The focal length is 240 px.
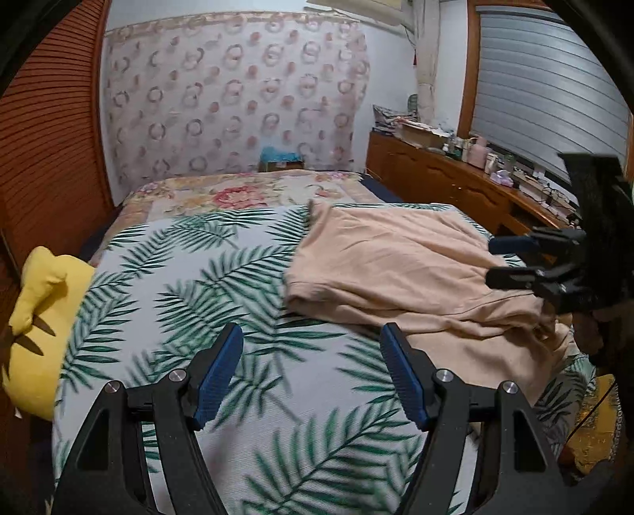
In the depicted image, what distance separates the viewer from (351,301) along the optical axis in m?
0.21

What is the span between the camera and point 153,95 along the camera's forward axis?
1.21 metres

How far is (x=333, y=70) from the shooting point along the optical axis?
1.53m

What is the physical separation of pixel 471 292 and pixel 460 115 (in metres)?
1.97

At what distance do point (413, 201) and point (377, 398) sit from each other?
5.967ft

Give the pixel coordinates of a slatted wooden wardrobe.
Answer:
(48,131)

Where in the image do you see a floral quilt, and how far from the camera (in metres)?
(238, 194), 1.093 metres

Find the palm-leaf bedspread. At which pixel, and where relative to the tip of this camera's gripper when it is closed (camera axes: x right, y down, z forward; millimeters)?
[206, 285], offset (-103, -16, 96)

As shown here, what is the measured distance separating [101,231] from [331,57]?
6.553 feet

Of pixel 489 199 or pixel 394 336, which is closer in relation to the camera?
pixel 394 336

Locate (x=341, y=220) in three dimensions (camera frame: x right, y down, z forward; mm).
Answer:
(40, -61, 324)

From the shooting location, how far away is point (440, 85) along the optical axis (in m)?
1.46

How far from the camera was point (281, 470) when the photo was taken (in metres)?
0.11

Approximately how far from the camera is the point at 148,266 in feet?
0.78

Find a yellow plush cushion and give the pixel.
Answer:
(44, 313)

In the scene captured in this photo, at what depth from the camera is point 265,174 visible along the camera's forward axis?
1316mm

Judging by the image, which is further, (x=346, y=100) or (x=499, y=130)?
(x=346, y=100)

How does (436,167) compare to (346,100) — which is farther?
(346,100)

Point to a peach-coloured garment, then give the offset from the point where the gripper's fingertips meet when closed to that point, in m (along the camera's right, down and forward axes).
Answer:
(400, 269), offset (0.098, -0.031, 0.128)

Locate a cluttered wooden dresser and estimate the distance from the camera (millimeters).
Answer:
(448, 174), 1337 millimeters

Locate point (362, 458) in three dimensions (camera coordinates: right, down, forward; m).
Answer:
(0.032, 0.120, 0.118)

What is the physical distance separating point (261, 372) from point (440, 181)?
1.67 m

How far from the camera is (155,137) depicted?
141.4 centimetres
